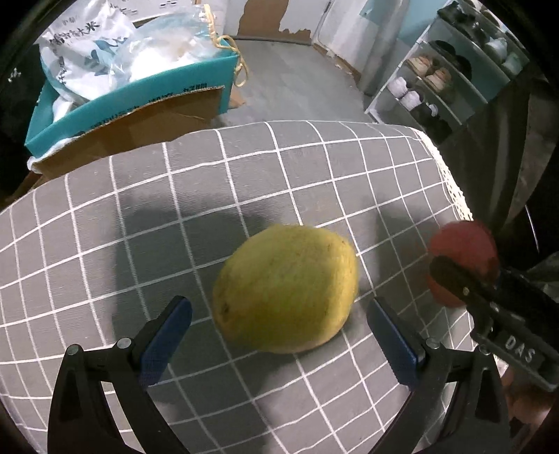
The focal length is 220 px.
- the pear est. width (m): 0.063
- measured distance the teal box at (218, 71) to the shoe rack at (387, 111) (m): 0.962
- more remote of the teal box and the shoe rack at (387, 111): shoe rack
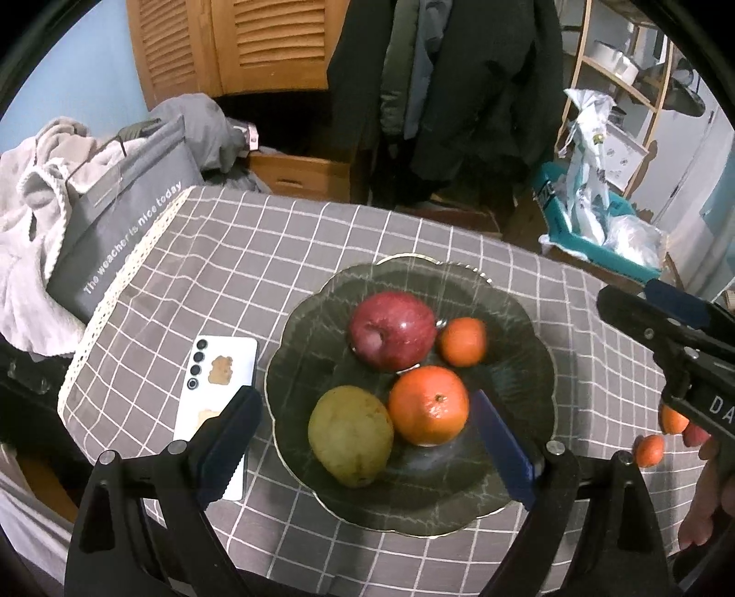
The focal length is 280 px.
- the red apple at (391, 330) est. width (m): 0.069
- measured distance the yellow fruit at (350, 428) to the white phone at (220, 365) (m): 0.148
- more remote of the red apple at (391, 330) and the yellow fruit at (350, 428): red apple
